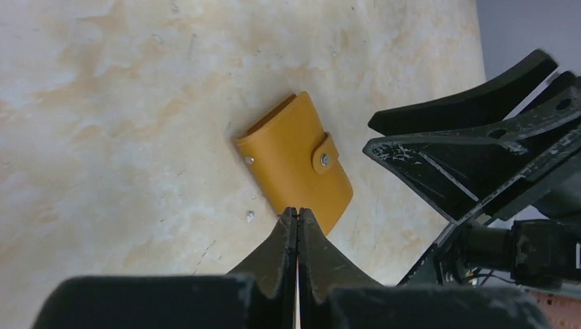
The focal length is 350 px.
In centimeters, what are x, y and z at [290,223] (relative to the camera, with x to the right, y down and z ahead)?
(0.0, 2.1, 12.4)

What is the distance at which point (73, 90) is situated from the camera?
176mm

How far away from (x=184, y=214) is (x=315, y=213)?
10.3 centimetres

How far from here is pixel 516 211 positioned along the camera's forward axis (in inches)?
8.36

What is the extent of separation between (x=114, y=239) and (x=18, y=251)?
0.041 m

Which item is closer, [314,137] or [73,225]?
[73,225]

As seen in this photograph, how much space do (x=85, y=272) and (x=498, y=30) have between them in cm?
76.4

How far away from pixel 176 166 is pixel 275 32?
134mm

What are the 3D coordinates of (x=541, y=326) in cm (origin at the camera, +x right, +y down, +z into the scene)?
(2.3, 1.5, 3.0)

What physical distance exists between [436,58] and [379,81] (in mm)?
164

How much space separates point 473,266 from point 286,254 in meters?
0.512

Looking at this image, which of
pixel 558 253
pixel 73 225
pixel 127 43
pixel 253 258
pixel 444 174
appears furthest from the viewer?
pixel 558 253

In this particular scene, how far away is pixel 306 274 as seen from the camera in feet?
0.261

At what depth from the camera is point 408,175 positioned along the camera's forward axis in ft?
0.766

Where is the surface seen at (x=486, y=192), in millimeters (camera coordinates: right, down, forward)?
(122, 17, 211)

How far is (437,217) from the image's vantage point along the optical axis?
476 mm

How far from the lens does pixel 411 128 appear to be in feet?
0.843

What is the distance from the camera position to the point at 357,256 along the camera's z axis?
1.119ft

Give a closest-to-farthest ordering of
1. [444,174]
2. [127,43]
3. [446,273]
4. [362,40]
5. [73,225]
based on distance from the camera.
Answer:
[73,225] → [127,43] → [444,174] → [362,40] → [446,273]

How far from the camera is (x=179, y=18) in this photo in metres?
0.217

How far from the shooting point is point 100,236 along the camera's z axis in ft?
0.596

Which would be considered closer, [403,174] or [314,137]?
[403,174]

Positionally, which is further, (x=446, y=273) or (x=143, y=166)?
(x=446, y=273)
